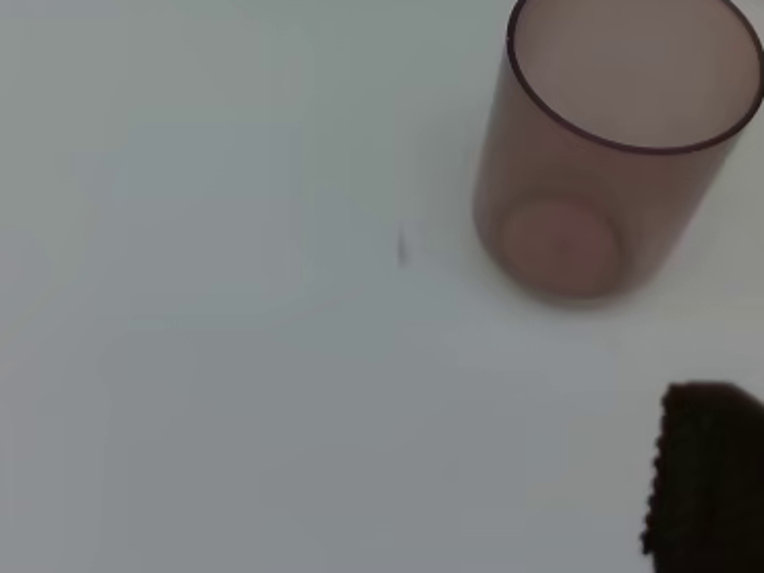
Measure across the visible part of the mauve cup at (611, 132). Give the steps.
Actual size ≈ 6.4 cm
Edge pixels: (504, 66), (705, 190)
Size in the image = sqrt((705 - 504)^2 + (190 - 66)^2) = 236 px
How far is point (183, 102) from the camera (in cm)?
45.1
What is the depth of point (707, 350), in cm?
39.6
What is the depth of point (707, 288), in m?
0.409
